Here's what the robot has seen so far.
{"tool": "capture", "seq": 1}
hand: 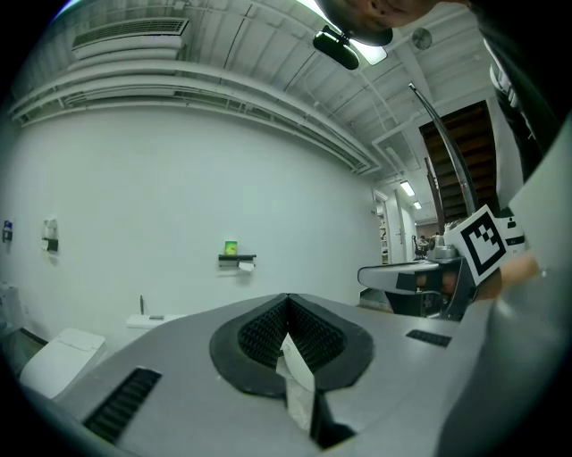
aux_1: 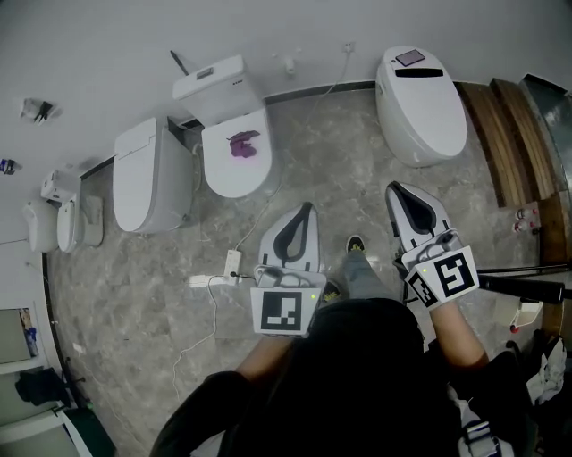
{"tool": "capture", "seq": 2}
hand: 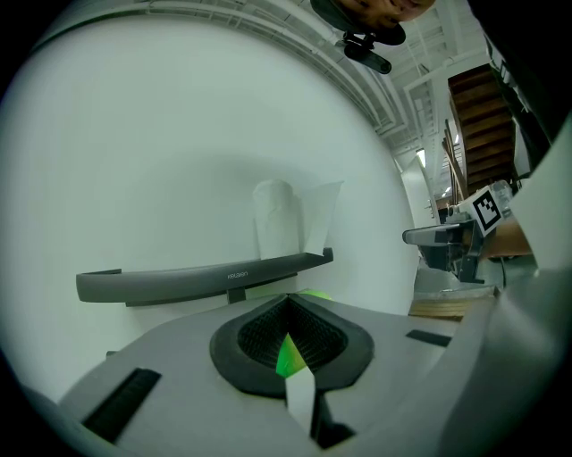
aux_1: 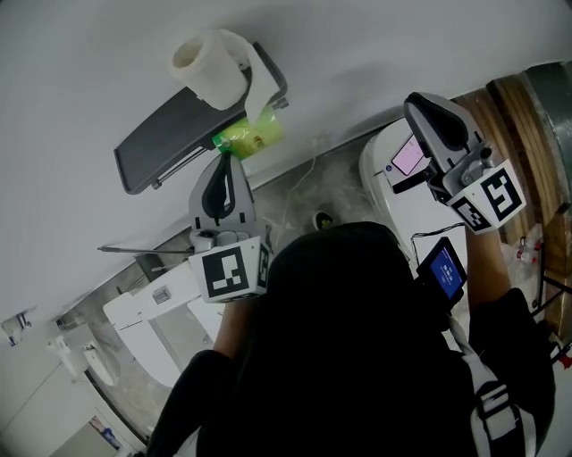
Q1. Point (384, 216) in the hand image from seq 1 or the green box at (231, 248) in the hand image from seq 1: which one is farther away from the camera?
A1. Farther: point (384, 216) in the hand image from seq 1

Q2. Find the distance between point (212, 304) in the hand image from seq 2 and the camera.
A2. I'd estimate 16.3cm.

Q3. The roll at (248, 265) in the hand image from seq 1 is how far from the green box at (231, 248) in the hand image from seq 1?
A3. Straight line: 18.9cm.

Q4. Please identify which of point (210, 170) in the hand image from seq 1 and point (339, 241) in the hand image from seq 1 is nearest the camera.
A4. Point (210, 170) in the hand image from seq 1 is closest.

